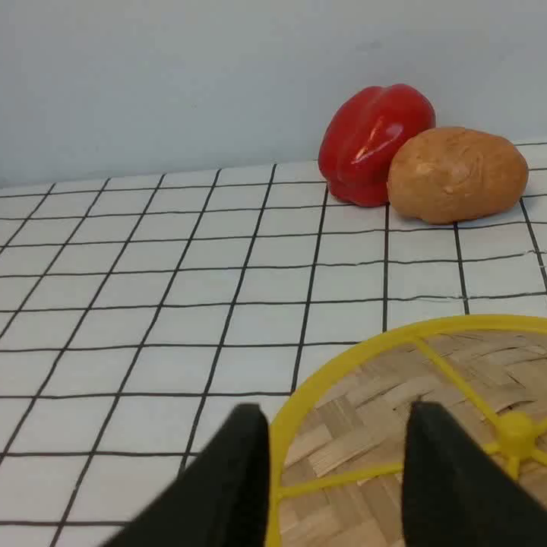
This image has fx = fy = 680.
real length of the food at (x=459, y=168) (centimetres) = 8.6
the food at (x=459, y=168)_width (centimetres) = 5.8
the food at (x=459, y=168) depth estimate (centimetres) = 41.6
